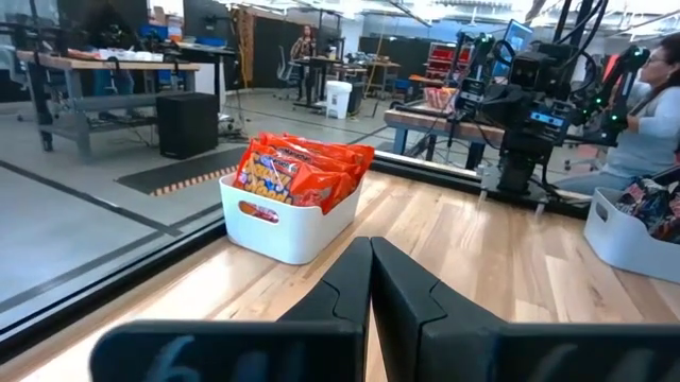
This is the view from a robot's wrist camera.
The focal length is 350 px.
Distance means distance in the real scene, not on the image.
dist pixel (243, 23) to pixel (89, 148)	3.3 meters.
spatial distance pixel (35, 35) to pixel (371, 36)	4.2 meters.
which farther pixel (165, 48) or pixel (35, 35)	Pixel (165, 48).
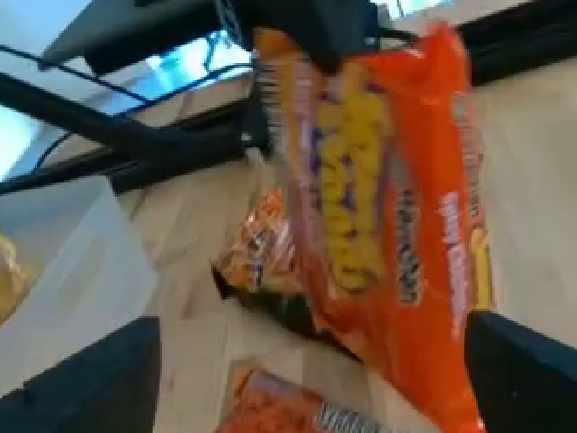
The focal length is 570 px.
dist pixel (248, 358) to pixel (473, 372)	0.2 meters.
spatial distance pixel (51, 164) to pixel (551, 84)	0.5 meters.
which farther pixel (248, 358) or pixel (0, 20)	Pixel (0, 20).
